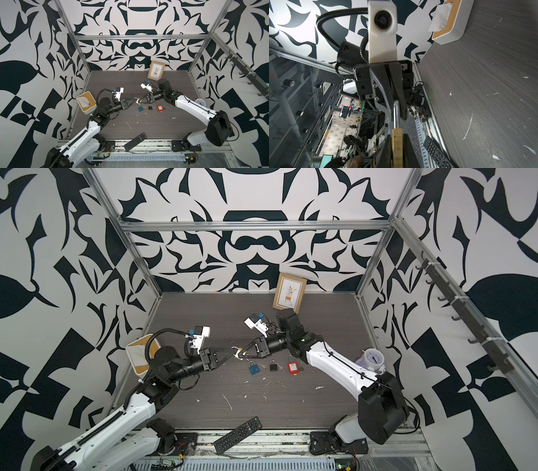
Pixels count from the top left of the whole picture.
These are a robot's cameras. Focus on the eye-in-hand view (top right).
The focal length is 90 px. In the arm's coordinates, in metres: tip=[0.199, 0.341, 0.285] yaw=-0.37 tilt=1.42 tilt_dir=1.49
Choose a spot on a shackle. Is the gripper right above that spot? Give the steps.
Shackle: at (397, 123)
Going straight down, the gripper lands at: (517, 159)
Offset right in the image ≈ 0.023 m (as if seen from straight overhead; perspective puts the point's pixel left of the landing spot)
Offset up in the image ≈ 0.004 m
Image right, in the arm's axes = (cos(yaw), sin(yaw)) = (cos(-0.37), sin(-0.37)) = (0.932, -0.362)
Image up, in the arm's axes = (-sin(yaw), cos(yaw)) = (0.362, 0.932)
Move = offset right × image right + offset up × image up = 0.023 × (0.932, -0.362) + 0.004 × (0.362, 0.932) = (0.023, -0.005) m
New position = tip + move = (0.199, 0.341) + (0.023, -0.005) = (0.222, 0.336) m
Length of the move = √(0.023² + (-0.005)²) = 0.024 m
Lined up (within 0.02 m)? 0.024 ≥ 0.02, so no
